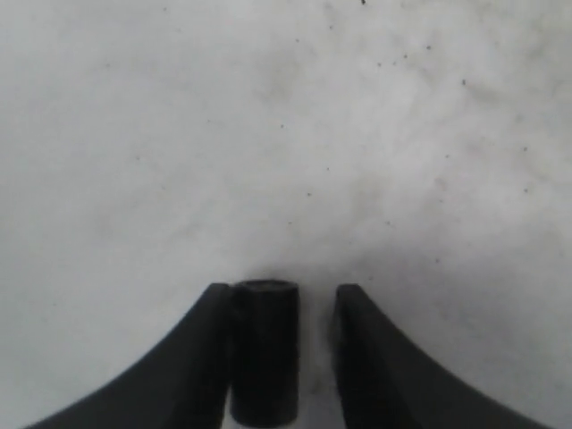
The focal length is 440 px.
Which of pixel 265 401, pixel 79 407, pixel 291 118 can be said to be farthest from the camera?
pixel 291 118

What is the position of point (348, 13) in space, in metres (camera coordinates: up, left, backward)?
(0.050, -0.017, -0.123)

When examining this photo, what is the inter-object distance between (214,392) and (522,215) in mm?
89

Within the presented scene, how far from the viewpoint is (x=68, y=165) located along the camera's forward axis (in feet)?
0.427

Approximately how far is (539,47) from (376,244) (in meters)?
0.067

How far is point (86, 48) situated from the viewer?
0.132 metres

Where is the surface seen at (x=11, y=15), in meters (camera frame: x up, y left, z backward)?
(0.055, 0.085, -0.135)

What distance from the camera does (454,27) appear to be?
0.119 meters

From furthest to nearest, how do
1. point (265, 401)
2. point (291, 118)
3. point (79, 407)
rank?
point (291, 118) → point (265, 401) → point (79, 407)

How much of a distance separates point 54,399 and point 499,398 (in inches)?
4.80

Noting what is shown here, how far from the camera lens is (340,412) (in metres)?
0.117

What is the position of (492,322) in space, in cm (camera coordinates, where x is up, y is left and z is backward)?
(-3.3, -5.3, -11.4)

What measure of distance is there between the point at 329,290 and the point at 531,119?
0.229ft

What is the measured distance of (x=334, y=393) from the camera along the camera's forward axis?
0.117 m

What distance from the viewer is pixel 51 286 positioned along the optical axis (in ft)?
0.422

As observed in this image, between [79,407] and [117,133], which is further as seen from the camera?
[117,133]

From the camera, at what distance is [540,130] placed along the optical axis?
0.377ft

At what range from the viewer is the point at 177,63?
128mm

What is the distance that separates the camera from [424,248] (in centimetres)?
11.7

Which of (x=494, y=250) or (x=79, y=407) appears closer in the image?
(x=79, y=407)

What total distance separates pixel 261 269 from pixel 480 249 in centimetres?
5.8

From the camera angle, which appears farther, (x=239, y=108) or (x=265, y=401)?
(x=239, y=108)

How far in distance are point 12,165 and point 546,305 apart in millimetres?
154
